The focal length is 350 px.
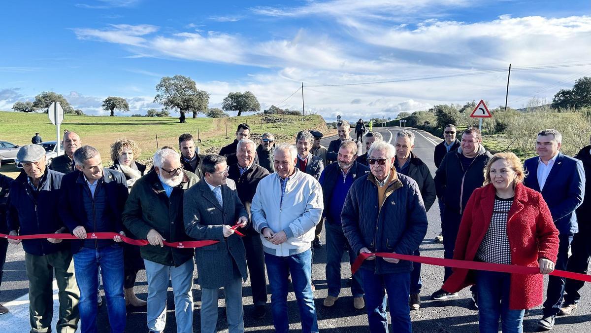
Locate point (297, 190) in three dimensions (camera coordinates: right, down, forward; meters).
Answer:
(0.02, 0.25, 3.68)

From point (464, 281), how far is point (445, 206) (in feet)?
5.07

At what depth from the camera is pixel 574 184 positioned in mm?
3820

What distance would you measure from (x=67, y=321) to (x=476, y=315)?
4.54 metres

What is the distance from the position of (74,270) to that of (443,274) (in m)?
4.82

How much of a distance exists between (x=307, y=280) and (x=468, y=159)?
8.77 feet

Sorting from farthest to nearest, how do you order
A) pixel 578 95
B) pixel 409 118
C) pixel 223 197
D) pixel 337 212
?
pixel 409 118, pixel 578 95, pixel 337 212, pixel 223 197

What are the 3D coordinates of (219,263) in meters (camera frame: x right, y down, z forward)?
(-0.77, 0.99, 3.59)

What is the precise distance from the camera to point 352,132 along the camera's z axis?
40.4 m

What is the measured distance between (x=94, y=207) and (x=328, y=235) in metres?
2.73

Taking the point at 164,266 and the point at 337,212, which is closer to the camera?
the point at 164,266

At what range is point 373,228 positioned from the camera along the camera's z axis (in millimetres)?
3385

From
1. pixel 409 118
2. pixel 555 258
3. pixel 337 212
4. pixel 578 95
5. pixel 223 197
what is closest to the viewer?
pixel 555 258

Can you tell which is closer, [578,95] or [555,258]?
[555,258]

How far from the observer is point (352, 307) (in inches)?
174

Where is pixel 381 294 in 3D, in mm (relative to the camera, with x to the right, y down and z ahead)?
(831, 1234, 3414)

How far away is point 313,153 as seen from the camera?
8.07 metres

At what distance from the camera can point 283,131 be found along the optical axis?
3700cm

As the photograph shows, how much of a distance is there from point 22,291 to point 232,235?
11.6 ft

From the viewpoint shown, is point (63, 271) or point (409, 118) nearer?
point (63, 271)

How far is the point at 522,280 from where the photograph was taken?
9.61 feet

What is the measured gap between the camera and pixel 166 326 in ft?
13.4

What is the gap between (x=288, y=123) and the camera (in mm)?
49812
